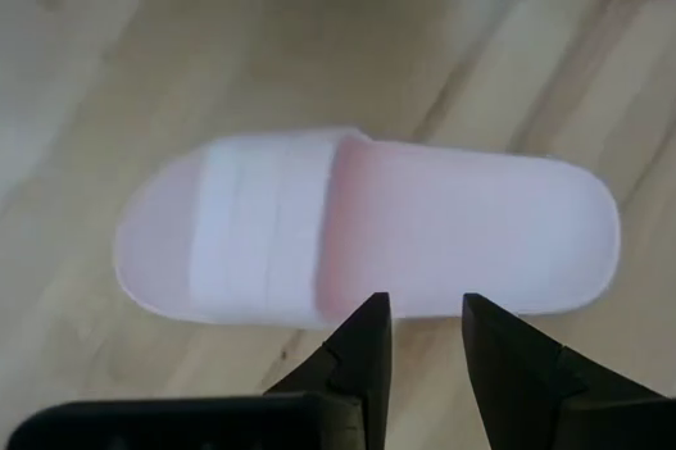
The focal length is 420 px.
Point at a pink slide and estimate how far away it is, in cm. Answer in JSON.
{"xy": [289, 223], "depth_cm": 19.0}
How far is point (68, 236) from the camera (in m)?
0.245
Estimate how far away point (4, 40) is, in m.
0.260
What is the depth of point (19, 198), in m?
0.249
